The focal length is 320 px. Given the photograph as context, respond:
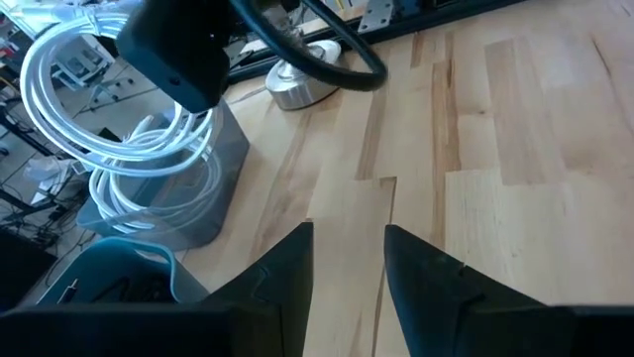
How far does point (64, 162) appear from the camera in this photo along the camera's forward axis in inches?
118.75

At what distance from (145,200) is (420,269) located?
0.449 metres

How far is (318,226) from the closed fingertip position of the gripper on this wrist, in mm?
199

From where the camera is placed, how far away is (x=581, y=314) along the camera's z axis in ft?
0.115

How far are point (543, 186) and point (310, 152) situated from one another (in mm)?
238

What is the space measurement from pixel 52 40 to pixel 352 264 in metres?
0.296

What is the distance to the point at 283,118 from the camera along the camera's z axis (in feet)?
1.544

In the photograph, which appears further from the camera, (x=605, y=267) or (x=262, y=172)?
(x=262, y=172)

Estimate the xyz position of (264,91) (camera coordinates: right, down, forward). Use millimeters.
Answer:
(-95, -157, 555)

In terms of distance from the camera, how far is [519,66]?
1.114 feet

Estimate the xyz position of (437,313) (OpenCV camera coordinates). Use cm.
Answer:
(2.5, 2.8, 6.8)

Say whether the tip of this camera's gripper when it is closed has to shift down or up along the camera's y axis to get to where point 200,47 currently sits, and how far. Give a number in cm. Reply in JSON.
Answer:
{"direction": "up", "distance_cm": 9.9}

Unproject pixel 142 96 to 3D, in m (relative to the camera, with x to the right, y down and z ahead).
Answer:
(-2.149, -1.038, 3.855)

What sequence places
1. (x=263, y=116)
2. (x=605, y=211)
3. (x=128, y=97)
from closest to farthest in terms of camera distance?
(x=605, y=211)
(x=263, y=116)
(x=128, y=97)

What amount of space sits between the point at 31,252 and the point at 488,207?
2.904 m

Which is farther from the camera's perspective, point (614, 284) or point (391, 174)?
point (391, 174)

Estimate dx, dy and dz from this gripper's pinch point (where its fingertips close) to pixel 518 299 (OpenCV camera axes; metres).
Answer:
(0.027, 0.003, -0.050)

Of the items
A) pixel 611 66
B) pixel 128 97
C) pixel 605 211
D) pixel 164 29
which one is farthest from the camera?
pixel 128 97

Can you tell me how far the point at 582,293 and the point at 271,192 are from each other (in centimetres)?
28.4

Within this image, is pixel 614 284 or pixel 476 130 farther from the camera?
pixel 476 130

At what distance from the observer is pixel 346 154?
1.186 feet

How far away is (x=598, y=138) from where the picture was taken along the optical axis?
9.83 inches

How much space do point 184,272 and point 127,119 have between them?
390.7 centimetres

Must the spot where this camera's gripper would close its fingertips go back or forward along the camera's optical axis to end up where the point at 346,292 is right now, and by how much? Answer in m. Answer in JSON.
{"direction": "forward", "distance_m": 0.141}

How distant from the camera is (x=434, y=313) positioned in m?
0.069

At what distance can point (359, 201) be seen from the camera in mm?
307

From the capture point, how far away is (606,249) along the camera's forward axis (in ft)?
0.652
